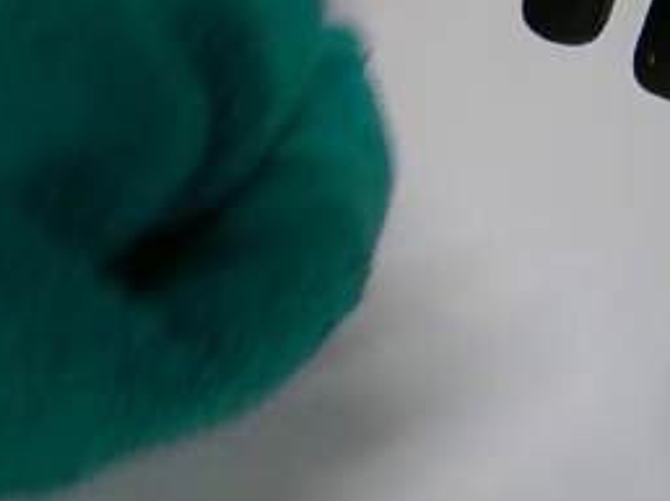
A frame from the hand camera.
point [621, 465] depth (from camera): 0.287 m
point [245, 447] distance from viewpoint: 0.218 m
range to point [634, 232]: 0.368 m
